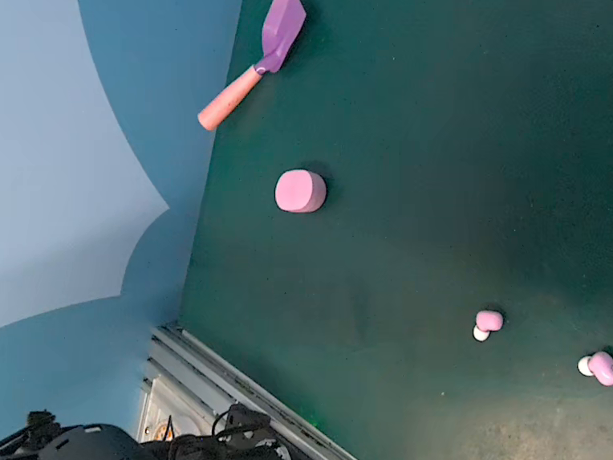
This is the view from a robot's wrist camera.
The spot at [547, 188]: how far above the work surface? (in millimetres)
0
